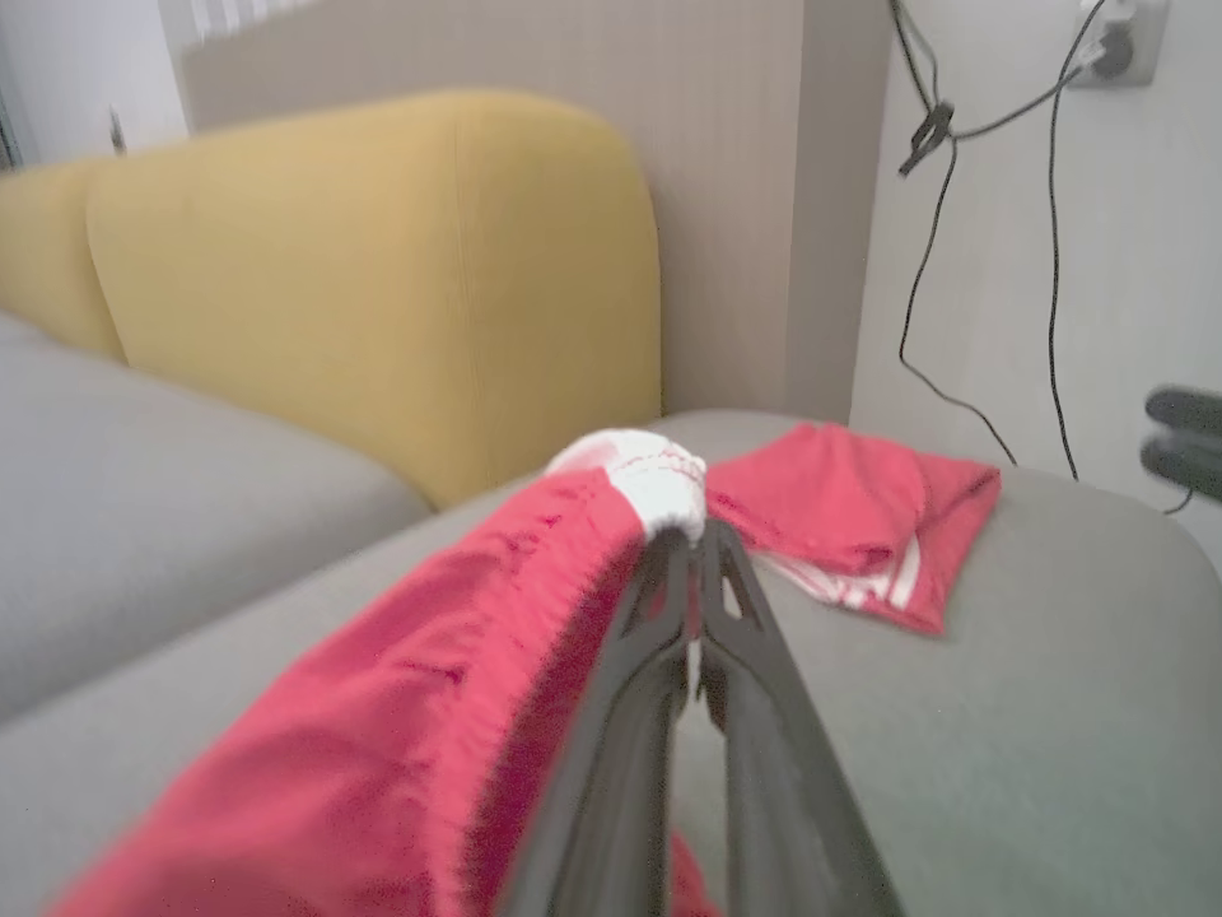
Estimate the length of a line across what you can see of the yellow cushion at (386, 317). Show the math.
Real size ≈ 38.7 cm
Edge pixels: (350, 110), (415, 485)
Size in the image = sqrt((415 - 350)^2 + (485 - 110)^2) = 381 px
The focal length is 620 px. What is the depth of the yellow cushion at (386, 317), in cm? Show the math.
Depth = focal length * real size / size in the image = 620 * 38.7 / 381 = 63.0 cm
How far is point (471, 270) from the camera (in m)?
0.558
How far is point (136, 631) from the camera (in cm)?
41.9
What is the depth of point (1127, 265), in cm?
70.6
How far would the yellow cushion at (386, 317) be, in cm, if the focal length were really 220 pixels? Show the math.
Depth = focal length * real size / size in the image = 220 * 38.7 / 381 = 22.3 cm
